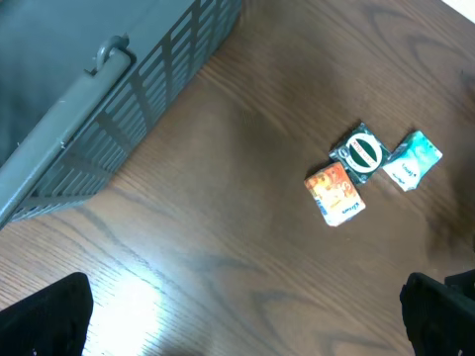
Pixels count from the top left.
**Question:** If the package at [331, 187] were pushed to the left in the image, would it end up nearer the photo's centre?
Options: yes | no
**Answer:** yes

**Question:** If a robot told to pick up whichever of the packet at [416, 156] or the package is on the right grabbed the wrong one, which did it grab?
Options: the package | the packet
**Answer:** the package

